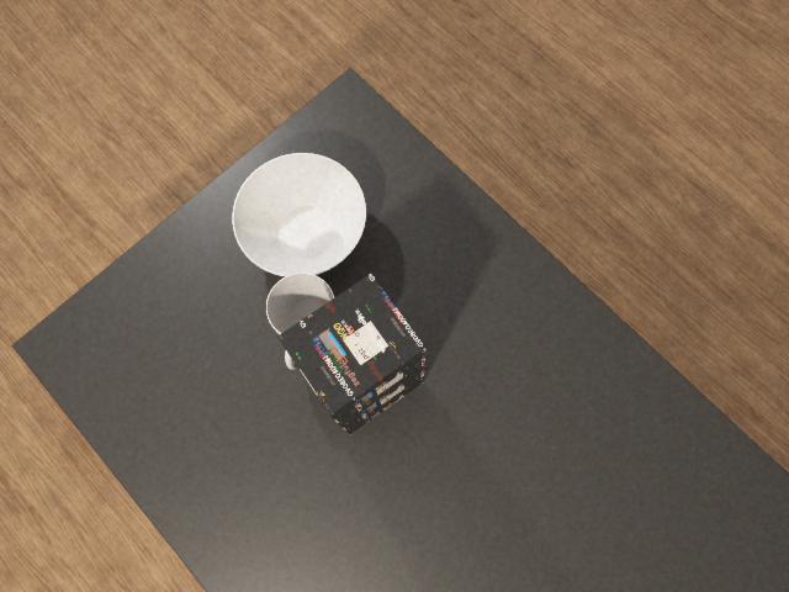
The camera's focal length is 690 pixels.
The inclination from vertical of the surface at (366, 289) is 90 deg.
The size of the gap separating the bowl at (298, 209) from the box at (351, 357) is 9.0 centimeters.
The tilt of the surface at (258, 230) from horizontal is 52 deg.
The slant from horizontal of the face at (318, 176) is 55 deg.
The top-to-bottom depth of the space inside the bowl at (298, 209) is 7.5 centimeters.
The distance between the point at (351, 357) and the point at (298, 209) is 39.3 centimeters.
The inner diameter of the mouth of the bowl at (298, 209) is 19.2 centimeters.
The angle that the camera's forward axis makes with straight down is 16 deg.
